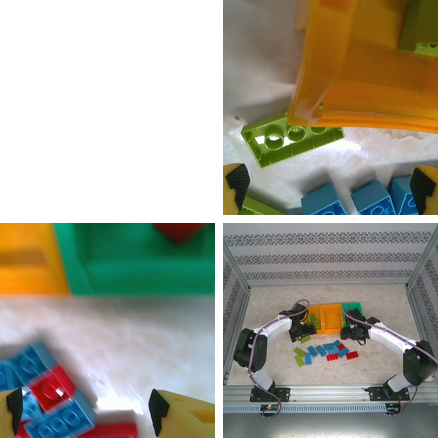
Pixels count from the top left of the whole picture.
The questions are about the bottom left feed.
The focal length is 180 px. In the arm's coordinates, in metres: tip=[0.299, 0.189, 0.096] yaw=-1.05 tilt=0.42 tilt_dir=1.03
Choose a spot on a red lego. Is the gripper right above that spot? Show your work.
Red lego: at (178, 230)
Spot straight below the gripper: (102, 360)
Gap right in the picture ≈ 0.061 m
Gap up in the picture ≈ 0.110 m
Picture right, in the arm's axes = (cos(yaw), sin(yaw)) = (cos(-1.05), sin(-1.05)) = (0.498, -0.867)
Picture up, in the arm's axes = (-sin(yaw), cos(yaw)) = (0.867, 0.498)
Move = gap right × picture right + gap up × picture up = 0.061 × (0.498, -0.867) + 0.110 × (0.867, 0.498) = (0.126, 0.002) m
New position = tip + move = (0.299, 0.189) + (0.126, 0.002) = (0.425, 0.191) m
Length of the move = √(0.126² + 0.002²) = 0.126 m
Lined up (within 0.02 m)? 0.126 ≥ 0.02, so no
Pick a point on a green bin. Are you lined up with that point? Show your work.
Green bin: at (142, 272)
Spot straight below the gripper: (102, 360)
Gap right in the picture ≈ 0.032 m
Gap up in the picture ≈ 0.075 m
Picture right, in the arm's axes = (cos(yaw), sin(yaw)) = (cos(-1.05), sin(-1.05)) = (0.498, -0.867)
Picture up, in the arm's axes = (-sin(yaw), cos(yaw)) = (0.867, 0.498)
Move = gap right × picture right + gap up × picture up = 0.032 × (0.498, -0.867) + 0.075 × (0.867, 0.498) = (0.081, 0.010) m
New position = tip + move = (0.299, 0.189) + (0.081, 0.010) = (0.380, 0.199) m
Length of the move = √(0.081² + 0.010²) = 0.082 m
Lined up (within 0.02 m)? 0.082 ≥ 0.02, so no
